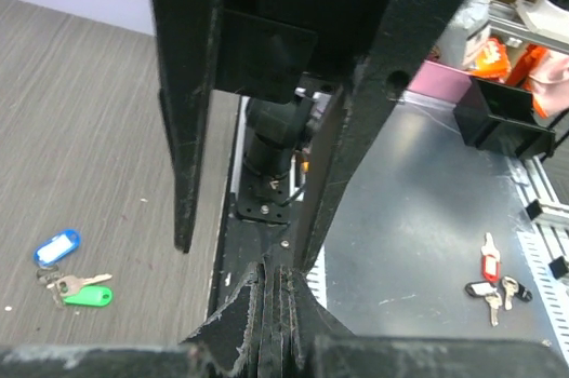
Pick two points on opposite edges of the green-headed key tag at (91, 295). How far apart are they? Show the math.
Physical span ≈ 4.1 cm
Edges: (68, 295), (111, 295)
Apparent span = 111 - 68 = 43 px
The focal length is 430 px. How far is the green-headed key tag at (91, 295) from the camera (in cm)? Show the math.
Depth = focal length * physical span / apparent span = 430 * 4.1 / 43 = 41.0 cm
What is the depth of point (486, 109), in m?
0.727
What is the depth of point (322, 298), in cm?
50.8
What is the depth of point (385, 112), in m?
0.144
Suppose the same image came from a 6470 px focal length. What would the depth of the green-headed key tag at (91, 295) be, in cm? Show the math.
Depth = focal length * physical span / apparent span = 6470 * 4.1 / 43 = 616.9 cm
